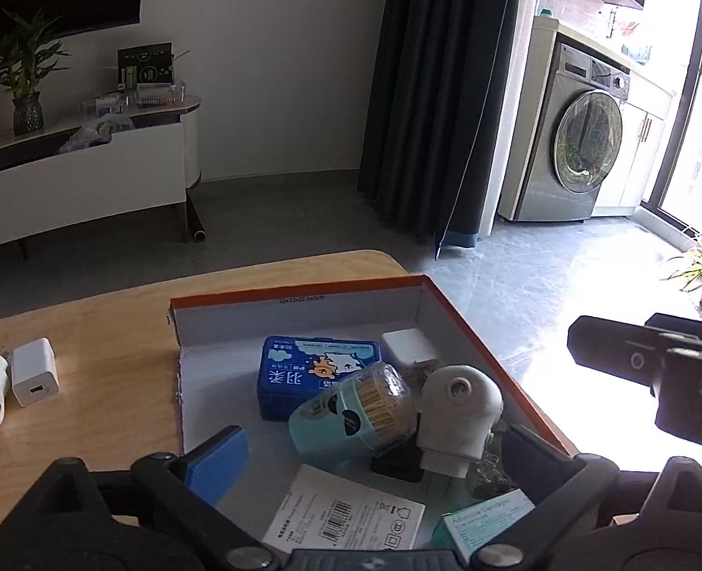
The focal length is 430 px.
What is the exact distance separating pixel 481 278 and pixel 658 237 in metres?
1.462

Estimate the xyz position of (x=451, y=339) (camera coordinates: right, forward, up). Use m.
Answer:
(0.081, 0.336, -0.043)

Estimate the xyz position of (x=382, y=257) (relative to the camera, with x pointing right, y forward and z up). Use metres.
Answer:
(0.036, 0.497, 0.033)

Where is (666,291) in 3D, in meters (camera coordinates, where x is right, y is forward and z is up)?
(1.276, 1.387, 0.013)

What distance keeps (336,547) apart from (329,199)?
4.969ft

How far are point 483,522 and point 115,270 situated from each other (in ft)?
3.928

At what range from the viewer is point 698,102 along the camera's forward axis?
5.174 ft

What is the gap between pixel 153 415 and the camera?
272 mm

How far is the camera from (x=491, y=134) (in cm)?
115.9

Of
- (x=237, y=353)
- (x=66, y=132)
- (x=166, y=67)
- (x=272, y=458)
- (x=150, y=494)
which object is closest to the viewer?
(x=150, y=494)

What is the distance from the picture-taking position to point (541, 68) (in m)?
1.307

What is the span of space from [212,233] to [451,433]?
124.3 cm

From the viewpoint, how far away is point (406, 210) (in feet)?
4.562

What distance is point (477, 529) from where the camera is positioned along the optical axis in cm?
19.5

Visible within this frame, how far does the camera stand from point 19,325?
33.5 cm

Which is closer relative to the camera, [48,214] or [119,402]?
[119,402]

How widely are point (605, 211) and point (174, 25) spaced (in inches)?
81.32

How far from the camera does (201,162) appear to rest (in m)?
1.469

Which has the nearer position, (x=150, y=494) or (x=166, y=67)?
(x=150, y=494)

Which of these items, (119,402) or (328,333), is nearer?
(119,402)

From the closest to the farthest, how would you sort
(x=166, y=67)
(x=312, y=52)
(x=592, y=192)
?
1. (x=166, y=67)
2. (x=312, y=52)
3. (x=592, y=192)

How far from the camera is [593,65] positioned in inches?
51.84

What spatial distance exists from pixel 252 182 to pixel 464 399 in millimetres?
1513
